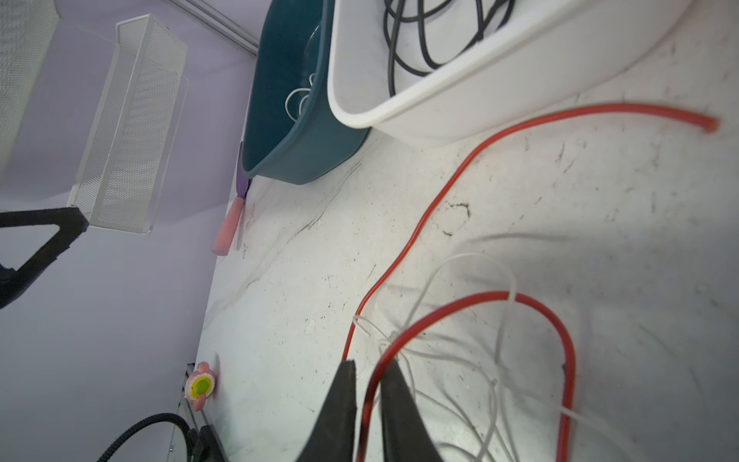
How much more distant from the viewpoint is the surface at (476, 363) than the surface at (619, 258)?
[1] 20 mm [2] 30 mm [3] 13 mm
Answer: 2
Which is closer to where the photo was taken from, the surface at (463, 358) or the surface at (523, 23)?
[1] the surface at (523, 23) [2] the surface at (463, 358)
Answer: 1
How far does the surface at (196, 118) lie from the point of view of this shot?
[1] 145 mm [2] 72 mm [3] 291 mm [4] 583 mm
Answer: 4
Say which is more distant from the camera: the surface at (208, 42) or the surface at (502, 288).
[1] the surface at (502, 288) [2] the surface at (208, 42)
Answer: 2
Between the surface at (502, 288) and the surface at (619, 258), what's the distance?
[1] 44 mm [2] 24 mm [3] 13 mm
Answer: 1
